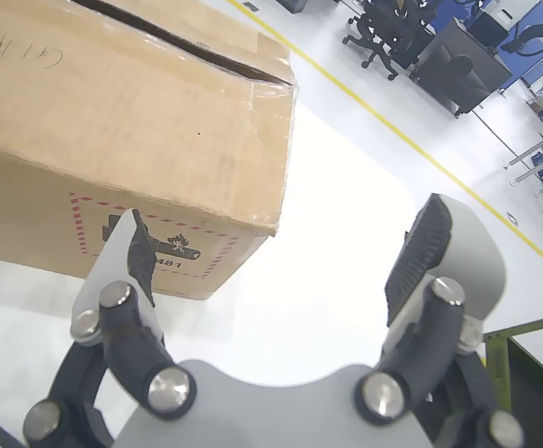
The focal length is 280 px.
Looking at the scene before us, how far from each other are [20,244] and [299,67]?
7.073ft

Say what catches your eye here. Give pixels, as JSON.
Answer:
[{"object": "box", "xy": [86, 94]}]

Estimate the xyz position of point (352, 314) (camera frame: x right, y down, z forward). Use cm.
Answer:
(10.3, 12.1, 37.7)

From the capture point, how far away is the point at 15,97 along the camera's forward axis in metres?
0.14

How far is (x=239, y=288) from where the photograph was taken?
1.077 ft

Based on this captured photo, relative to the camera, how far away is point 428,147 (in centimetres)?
231.7

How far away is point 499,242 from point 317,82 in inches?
72.26

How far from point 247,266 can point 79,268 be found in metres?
0.17

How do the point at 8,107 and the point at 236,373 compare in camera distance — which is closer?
the point at 8,107

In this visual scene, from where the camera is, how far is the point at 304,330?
1.106ft

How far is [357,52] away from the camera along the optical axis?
2.71 metres

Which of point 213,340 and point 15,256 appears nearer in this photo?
point 15,256

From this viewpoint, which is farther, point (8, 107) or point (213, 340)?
point (213, 340)

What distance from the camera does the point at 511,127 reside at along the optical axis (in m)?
4.11

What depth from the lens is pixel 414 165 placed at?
6.681 feet

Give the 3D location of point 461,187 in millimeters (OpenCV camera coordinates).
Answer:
(1542, -280, 2227)

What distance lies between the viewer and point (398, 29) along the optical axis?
2.49 metres

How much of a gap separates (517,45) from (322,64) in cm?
234.2
